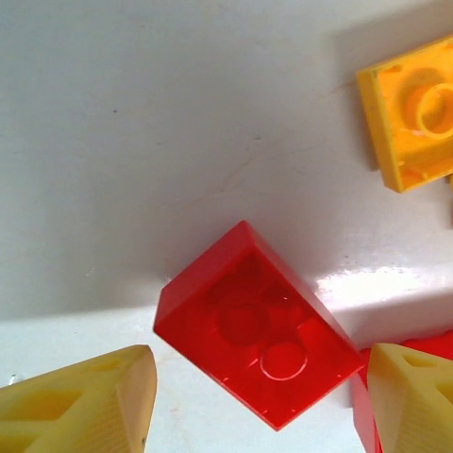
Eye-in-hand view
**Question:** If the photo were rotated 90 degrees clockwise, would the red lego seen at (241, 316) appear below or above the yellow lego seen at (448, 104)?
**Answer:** Above.

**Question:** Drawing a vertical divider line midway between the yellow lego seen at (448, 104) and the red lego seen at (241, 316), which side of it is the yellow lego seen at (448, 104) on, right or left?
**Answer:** Right.

